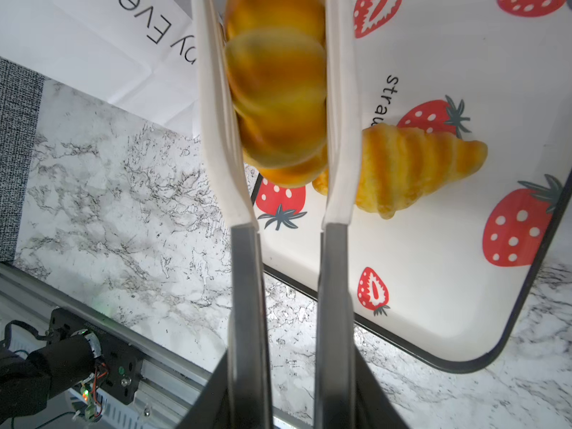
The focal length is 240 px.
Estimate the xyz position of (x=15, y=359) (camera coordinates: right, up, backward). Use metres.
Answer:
(-0.326, -0.165, -0.309)

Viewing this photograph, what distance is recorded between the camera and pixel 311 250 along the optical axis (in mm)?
268

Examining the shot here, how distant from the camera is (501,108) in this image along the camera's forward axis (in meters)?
0.21

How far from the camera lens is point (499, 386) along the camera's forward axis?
0.689 ft

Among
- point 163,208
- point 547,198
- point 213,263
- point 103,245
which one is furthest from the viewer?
point 103,245

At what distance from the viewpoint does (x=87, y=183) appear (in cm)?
41.4

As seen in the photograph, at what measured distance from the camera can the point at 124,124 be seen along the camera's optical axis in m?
0.38

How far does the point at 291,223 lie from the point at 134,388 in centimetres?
32.6

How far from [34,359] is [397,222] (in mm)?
479

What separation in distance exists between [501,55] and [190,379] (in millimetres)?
487

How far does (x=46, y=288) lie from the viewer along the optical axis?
0.45 meters

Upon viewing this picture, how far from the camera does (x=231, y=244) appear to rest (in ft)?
0.24

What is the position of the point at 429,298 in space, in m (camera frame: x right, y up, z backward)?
(0.138, -0.075, -0.227)

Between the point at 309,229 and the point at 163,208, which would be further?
the point at 163,208

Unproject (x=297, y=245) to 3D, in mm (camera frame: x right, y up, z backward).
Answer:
(13, -33, -274)

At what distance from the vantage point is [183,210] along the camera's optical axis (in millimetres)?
339

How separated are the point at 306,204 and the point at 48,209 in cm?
48.6

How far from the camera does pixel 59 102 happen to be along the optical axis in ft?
1.47

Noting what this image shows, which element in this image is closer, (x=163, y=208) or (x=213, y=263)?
(x=213, y=263)

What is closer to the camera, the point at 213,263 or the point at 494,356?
the point at 494,356

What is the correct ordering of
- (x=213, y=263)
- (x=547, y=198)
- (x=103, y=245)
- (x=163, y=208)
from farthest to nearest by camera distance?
1. (x=103, y=245)
2. (x=163, y=208)
3. (x=213, y=263)
4. (x=547, y=198)

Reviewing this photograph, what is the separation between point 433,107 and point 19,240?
2.347 feet

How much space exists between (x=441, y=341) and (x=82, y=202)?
1.778ft
